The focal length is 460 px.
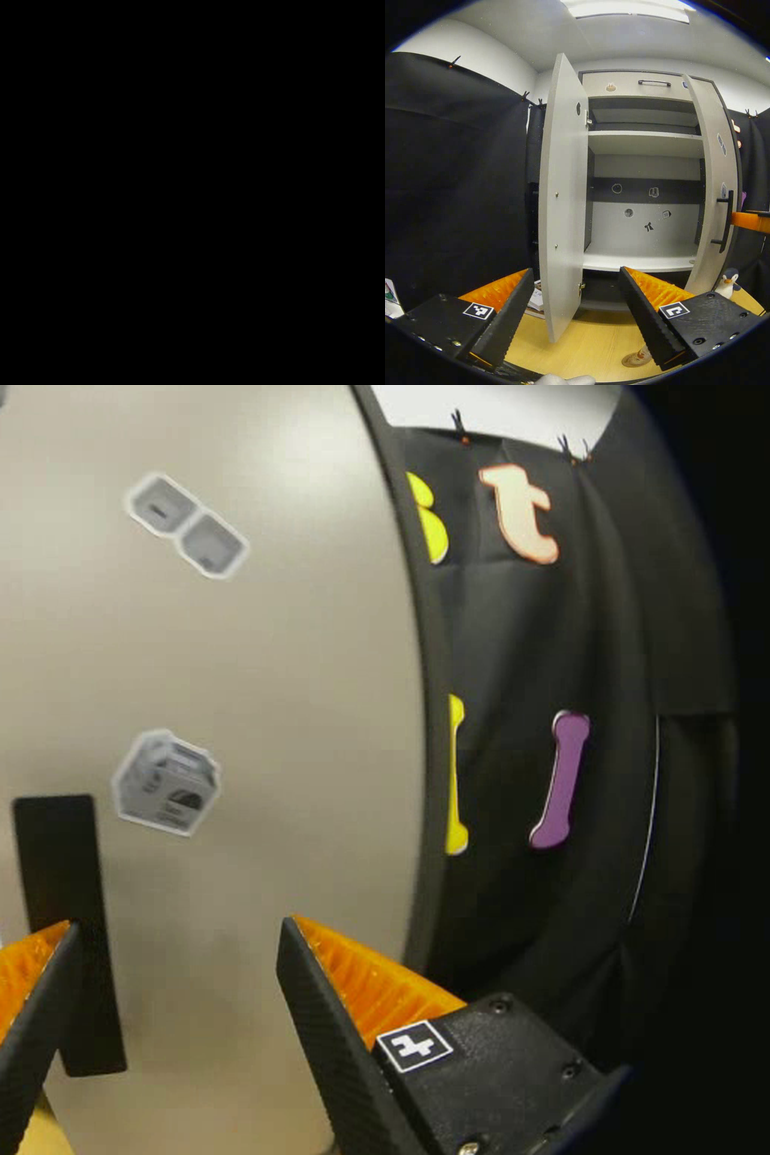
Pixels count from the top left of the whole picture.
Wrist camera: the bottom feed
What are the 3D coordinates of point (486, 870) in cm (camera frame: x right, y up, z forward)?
(23.3, -22.1, 89.7)

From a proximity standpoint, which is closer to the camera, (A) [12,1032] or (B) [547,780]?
(A) [12,1032]

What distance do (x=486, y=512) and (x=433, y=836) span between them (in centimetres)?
87.5

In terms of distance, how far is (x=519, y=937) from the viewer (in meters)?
0.937

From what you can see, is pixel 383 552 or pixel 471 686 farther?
pixel 471 686

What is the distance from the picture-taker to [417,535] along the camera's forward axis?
0.280 metres

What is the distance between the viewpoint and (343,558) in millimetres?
255

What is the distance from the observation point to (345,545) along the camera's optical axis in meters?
0.256

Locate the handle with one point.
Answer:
(63,867)

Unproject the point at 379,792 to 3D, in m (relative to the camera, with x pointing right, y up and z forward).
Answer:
(-0.004, -0.015, 0.281)

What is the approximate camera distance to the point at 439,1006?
0.103 m

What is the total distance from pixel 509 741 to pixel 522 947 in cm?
52.6

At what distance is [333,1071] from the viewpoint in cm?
8.6

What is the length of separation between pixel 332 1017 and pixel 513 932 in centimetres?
96.5

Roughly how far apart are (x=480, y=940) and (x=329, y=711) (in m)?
0.857

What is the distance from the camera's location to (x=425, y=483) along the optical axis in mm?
780

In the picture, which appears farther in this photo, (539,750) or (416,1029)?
(539,750)

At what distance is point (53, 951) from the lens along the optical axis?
0.099 meters
